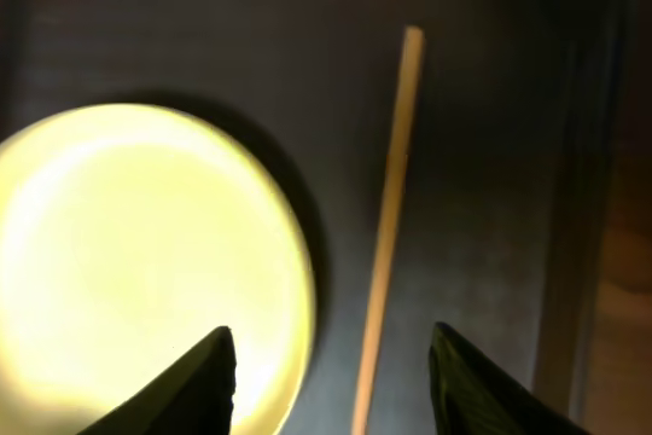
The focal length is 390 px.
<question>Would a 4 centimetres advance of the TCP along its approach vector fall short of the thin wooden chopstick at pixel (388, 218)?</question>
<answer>yes</answer>
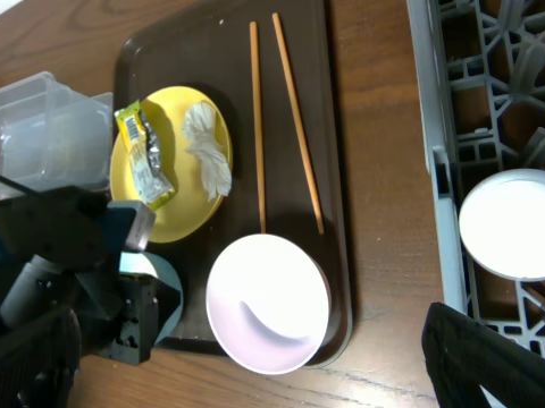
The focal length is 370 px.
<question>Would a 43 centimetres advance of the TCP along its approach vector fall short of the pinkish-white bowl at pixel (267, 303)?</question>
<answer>no</answer>
